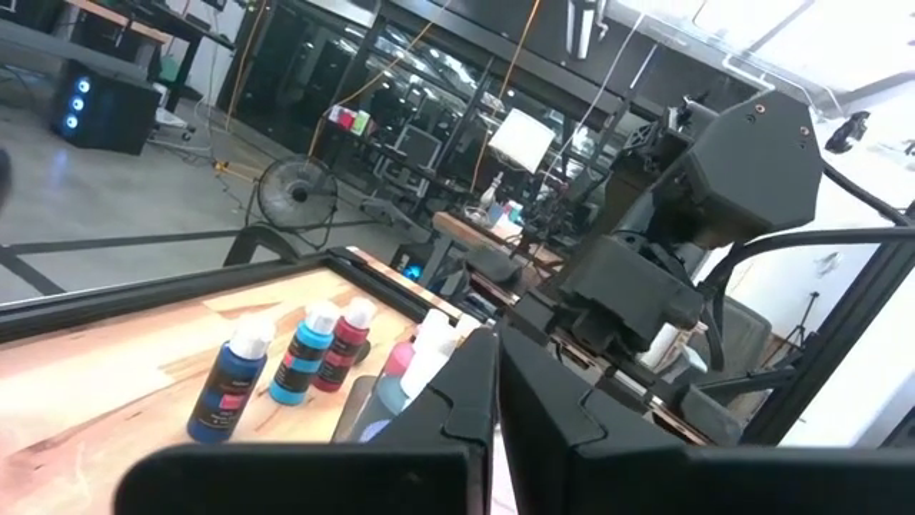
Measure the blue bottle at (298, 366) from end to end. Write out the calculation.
Real span ≈ 10.2 cm
Opposite edges: (281, 402), (330, 302)
Apparent span = sqrt((330 - 281)^2 + (402 - 302)^2) = 111 px
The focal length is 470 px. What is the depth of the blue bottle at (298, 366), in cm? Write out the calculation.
Depth = focal length * real span / apparent span = 470 * 10.2 / 111 = 43.2 cm
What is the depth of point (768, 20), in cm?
290.2
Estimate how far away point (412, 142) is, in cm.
367.4
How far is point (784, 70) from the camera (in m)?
3.216
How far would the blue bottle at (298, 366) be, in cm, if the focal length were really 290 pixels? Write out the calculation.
Depth = focal length * real span / apparent span = 290 * 10.2 / 111 = 26.6 cm
